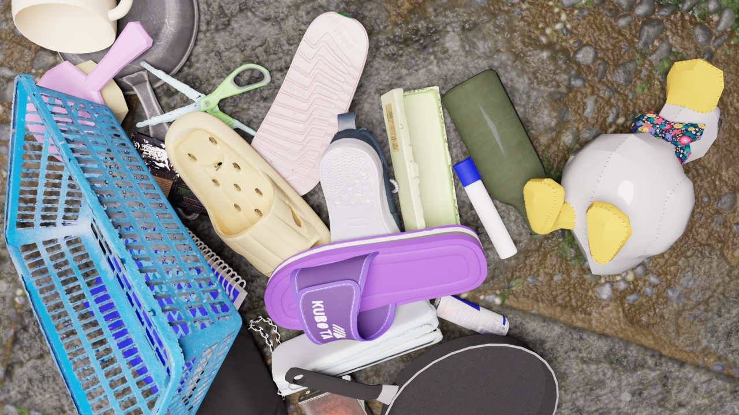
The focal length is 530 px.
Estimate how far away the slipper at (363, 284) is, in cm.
59.1
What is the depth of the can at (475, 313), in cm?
67.9
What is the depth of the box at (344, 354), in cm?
64.3
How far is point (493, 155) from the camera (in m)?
0.604
